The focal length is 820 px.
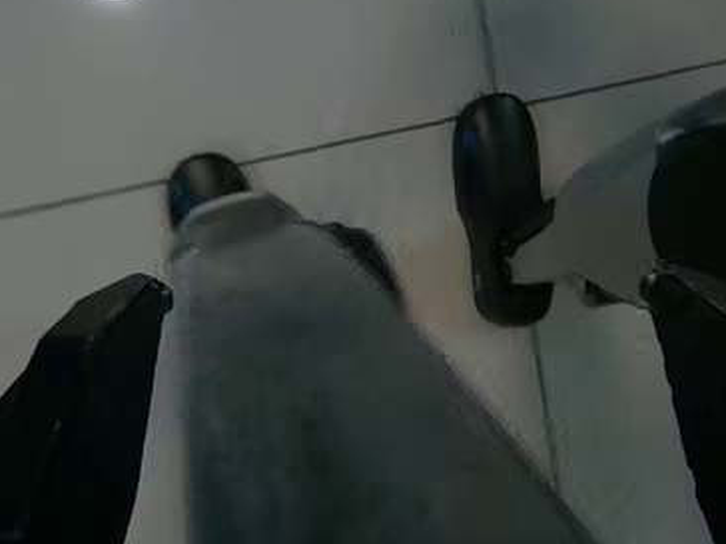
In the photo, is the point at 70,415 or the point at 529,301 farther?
the point at 529,301

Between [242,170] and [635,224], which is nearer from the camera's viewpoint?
[635,224]

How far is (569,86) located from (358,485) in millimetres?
586

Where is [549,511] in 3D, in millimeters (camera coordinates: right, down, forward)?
(26, 33, 116)

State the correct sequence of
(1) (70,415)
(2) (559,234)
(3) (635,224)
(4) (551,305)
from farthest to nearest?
1. (4) (551,305)
2. (2) (559,234)
3. (3) (635,224)
4. (1) (70,415)

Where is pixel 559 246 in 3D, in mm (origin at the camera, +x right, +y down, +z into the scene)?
(126, -18, 529)

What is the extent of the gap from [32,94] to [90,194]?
3.25 inches

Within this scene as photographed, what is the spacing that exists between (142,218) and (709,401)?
1.758ft

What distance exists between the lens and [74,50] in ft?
1.855

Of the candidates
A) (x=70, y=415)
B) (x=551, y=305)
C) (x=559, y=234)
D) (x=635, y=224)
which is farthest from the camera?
(x=551, y=305)

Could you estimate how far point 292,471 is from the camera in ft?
0.447

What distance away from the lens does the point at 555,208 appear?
0.547 meters

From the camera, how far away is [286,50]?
1.966 ft

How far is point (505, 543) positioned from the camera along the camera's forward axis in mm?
113

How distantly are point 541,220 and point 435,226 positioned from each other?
0.100 metres

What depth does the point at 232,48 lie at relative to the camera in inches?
23.23

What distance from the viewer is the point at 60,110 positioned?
0.570 metres

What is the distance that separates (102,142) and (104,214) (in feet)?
0.173

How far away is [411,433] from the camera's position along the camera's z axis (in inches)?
5.61

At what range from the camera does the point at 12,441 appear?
7.8 cm

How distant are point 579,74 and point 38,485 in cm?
64.8

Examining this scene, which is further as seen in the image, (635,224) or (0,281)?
(0,281)

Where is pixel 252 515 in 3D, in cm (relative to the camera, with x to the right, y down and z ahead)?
(-1.8, 3.8, 13.2)
